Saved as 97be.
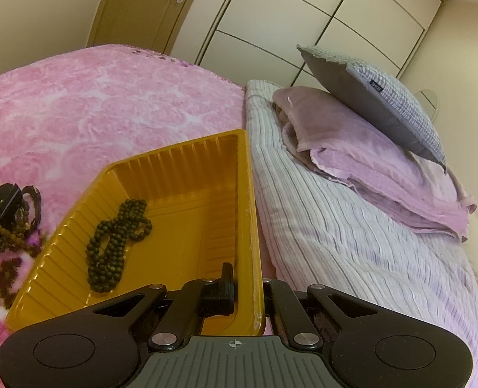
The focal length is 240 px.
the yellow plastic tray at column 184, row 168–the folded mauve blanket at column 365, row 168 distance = 14.2 inches
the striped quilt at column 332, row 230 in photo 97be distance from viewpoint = 11.9 inches
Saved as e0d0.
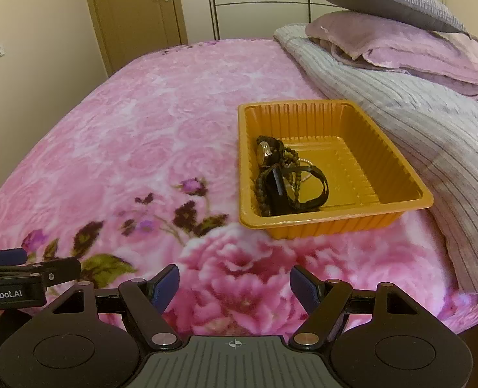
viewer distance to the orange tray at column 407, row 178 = 9.3 inches
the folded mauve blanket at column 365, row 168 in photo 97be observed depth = 17.7 inches
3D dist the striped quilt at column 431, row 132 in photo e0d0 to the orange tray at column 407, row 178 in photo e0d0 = 3.3 inches
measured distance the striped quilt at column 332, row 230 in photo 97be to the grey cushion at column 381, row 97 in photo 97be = 12.1 inches
